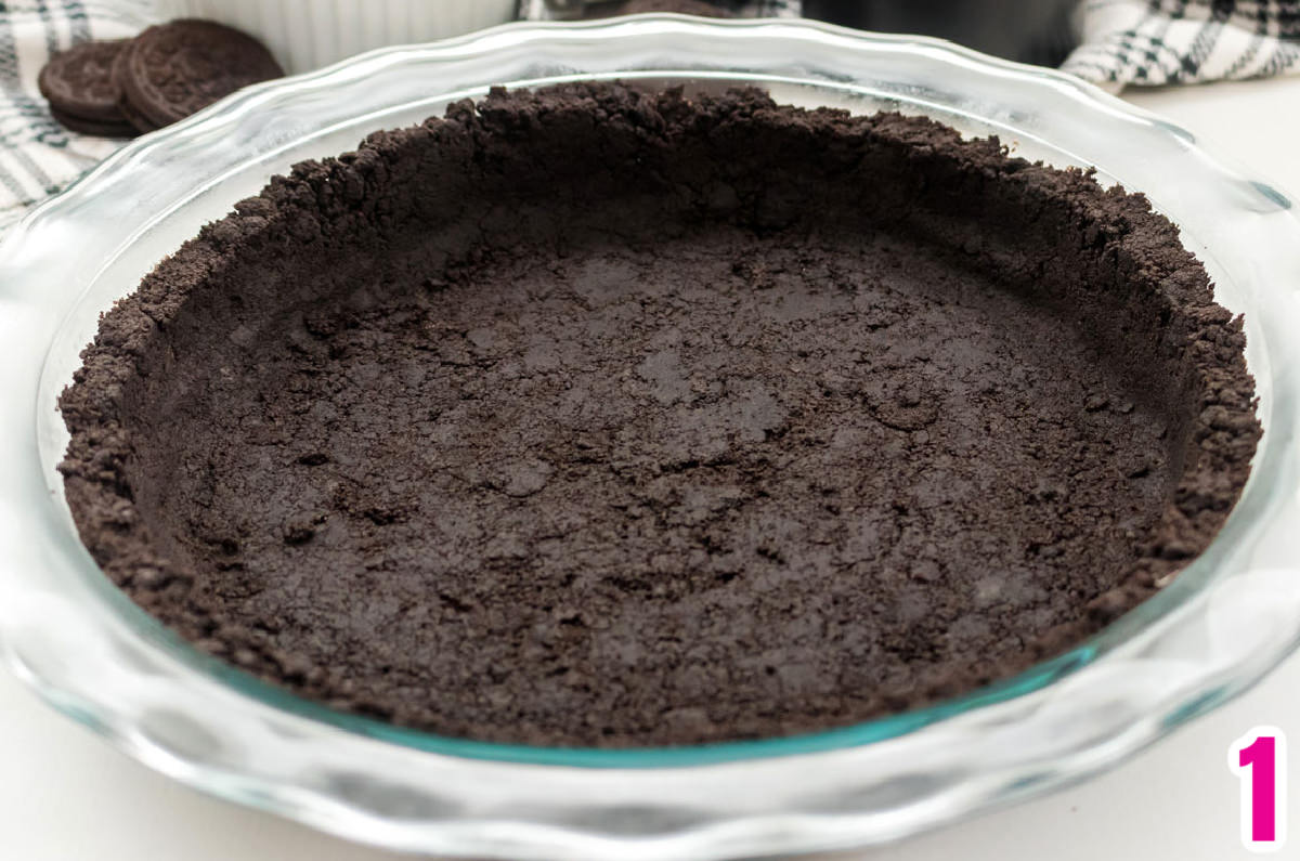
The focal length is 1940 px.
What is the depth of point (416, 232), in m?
0.407
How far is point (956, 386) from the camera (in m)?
0.380
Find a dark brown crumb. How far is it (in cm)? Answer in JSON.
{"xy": [662, 421], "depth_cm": 37.3}
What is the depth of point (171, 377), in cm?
36.9
